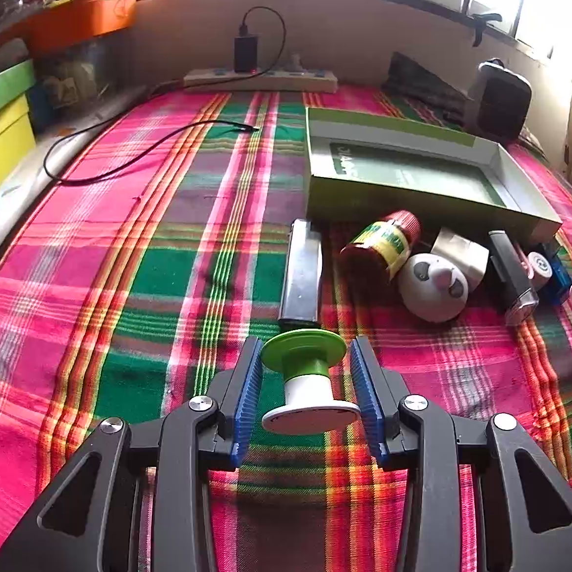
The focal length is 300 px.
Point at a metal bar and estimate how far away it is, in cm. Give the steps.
Pixel: (303, 272)
Edge pixels: (285, 272), (321, 274)
Apparent size = √((321 - 285)² + (274 - 272)²) = 36 px
Physical size ≈ 2.0 cm
Distance from the camera = focal length × physical size / apparent size = 300 × 2.0 / 36 = 16.7 cm
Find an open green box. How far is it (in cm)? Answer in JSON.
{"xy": [409, 174], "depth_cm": 27.0}
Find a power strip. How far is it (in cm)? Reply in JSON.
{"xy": [261, 78], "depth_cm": 41.6}
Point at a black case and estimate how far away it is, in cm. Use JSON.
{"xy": [509, 272], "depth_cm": 16.6}
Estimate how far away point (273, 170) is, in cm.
25.4
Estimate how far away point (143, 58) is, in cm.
43.7
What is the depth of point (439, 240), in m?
0.186
